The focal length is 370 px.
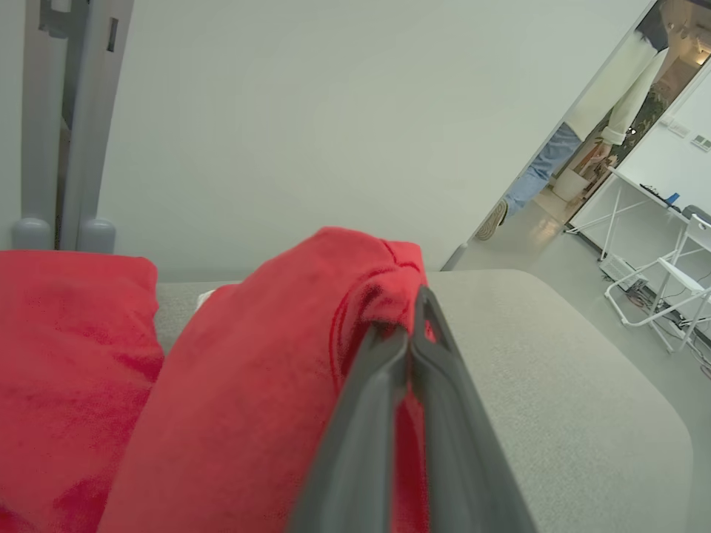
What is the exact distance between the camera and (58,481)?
0.152 metres

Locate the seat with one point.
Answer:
(552, 369)

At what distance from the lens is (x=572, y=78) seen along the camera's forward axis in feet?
2.654

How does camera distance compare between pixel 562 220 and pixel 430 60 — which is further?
pixel 562 220

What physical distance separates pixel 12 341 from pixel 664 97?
13.881 ft

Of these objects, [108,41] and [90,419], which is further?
[108,41]

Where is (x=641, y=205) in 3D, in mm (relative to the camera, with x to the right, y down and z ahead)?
(2564, -549, 2966)

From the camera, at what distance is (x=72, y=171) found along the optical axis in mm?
480

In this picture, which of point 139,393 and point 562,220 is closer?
point 139,393

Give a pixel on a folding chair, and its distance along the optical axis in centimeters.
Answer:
(678, 274), 214.8 centimeters

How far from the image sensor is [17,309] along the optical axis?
19.8 centimetres

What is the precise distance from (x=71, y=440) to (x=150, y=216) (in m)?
0.475

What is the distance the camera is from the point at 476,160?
854 mm

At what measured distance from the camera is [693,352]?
2.508 metres

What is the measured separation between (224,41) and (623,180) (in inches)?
146.32

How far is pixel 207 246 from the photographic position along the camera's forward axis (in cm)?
66.7

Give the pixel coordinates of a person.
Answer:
(603,97)

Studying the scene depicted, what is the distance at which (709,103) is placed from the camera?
2.601 meters

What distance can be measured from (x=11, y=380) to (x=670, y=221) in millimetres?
3888

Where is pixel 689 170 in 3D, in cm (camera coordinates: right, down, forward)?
(282.6, -81.6, 272.5)
